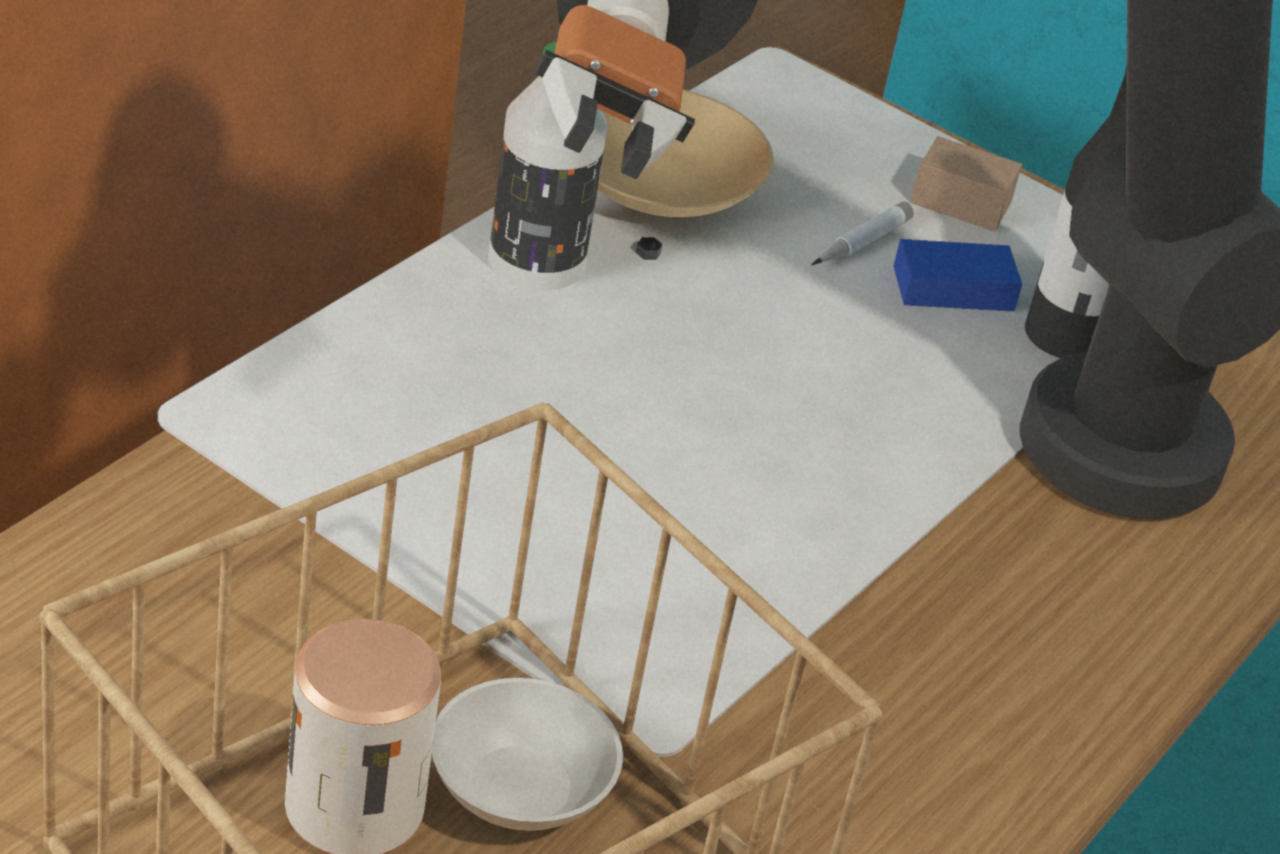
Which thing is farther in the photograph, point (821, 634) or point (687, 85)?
point (687, 85)

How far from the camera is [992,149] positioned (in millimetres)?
2249

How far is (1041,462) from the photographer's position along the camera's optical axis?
5.417 ft

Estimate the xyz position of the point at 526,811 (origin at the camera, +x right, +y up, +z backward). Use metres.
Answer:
(-0.061, -0.207, -1.372)

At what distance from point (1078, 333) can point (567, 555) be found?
0.427m

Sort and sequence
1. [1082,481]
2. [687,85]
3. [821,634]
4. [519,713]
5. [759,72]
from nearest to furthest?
[519,713]
[821,634]
[1082,481]
[759,72]
[687,85]

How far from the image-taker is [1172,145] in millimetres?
1471

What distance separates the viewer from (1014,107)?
2.215 m

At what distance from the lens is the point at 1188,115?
1.451 m

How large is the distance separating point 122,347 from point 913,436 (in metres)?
0.723

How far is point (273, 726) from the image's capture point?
1.386m

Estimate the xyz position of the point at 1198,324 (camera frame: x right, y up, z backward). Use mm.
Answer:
(338, 62, -1537)

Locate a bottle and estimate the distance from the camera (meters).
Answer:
[543,195], 1.686 meters

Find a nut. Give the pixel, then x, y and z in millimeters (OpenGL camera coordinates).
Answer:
(649, 248), at (7, 125, -1777)

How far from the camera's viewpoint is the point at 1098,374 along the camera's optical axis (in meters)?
1.626

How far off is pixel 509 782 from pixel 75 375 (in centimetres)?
78.7

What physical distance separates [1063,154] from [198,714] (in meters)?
1.085

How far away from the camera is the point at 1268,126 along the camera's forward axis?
2.072 metres

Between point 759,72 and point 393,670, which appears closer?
point 393,670
